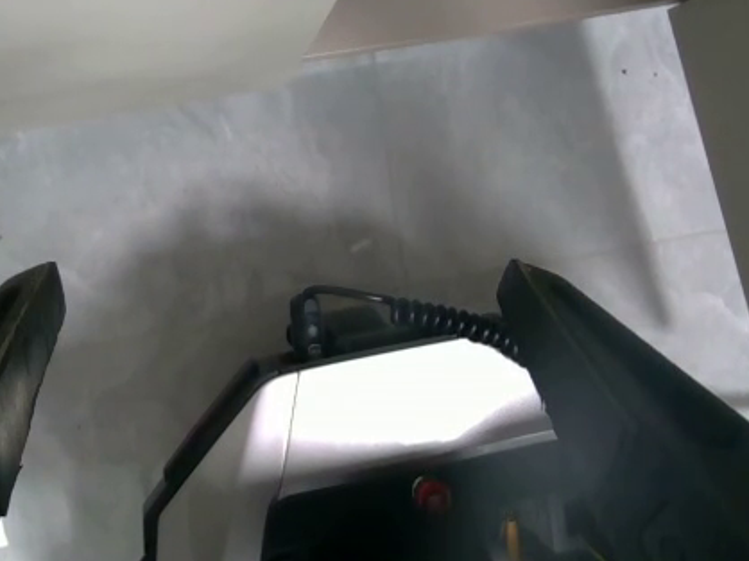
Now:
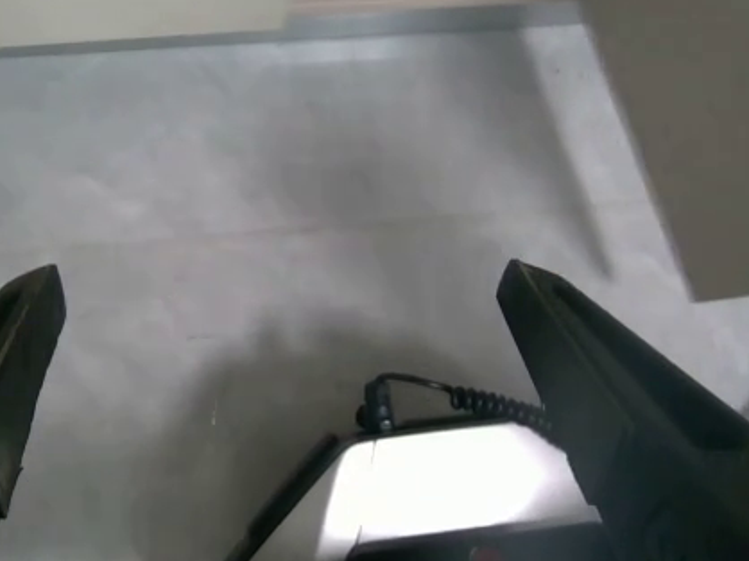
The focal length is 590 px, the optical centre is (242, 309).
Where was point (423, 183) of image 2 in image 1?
[458, 236]
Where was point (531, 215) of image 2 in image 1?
[582, 262]
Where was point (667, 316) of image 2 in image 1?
[727, 361]
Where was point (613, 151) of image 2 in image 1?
[684, 171]
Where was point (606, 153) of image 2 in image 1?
[675, 175]
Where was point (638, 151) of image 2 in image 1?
[727, 214]
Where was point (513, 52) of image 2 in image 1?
[570, 52]
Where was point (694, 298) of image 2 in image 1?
out of view
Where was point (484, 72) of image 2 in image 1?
[533, 83]
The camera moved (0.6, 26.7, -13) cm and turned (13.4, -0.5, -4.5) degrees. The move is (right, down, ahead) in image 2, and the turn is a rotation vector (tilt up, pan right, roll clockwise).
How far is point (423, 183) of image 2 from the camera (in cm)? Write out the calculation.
In image 1: (458, 236)
Lens distortion: small
With the camera's turn undone = (458, 236) rotated by (-13.4, 0.5, 4.5) degrees = (464, 392)
Parallax in y = 392 - 183 = 209 px
Pixels from centre = 392 - 309 = 83 px
Depth = (focal length * move down - pixels from centre * move ahead) / parallax = (590 * 26.7 - 83 * (-13)) / 209 = (15753 - (-1079)) / 209 = 16832 / 209 = 80.5 cm
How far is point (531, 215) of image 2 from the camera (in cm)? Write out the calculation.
In image 1: (582, 262)
Lens distortion: small
With the camera's turn undone = (582, 262) rotated by (-13.4, 0.5, 4.5) degrees = (591, 429)
Parallax in y = 429 - 215 = 214 px
Pixels from centre = 429 - 309 = 120 px
Depth = (focal length * move down - pixels from centre * move ahead) / parallax = (590 * 26.7 - 120 * (-13)) / 214 = (15753 - (-1560)) / 214 = 17313 / 214 = 80.9 cm
